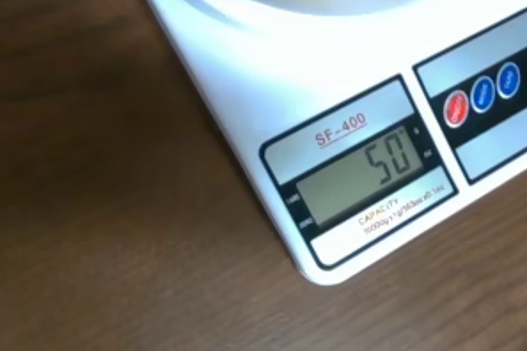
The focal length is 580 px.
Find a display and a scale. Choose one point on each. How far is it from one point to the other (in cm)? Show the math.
Display: pixel (384, 163), depth ≈ 23.1 cm
Scale: pixel (387, 110), depth ≈ 23.2 cm
Gap in the image plane ≈ 2.2 cm
Depth gap = 23.2 - 23.1 = 0.1 cm
Distance = √(gap in the image plane² + depth gap²) = √(2.2² + 0.1²) = 2.2 cm
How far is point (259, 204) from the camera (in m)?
0.235
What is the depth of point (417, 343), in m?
0.245
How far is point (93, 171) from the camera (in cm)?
22.1
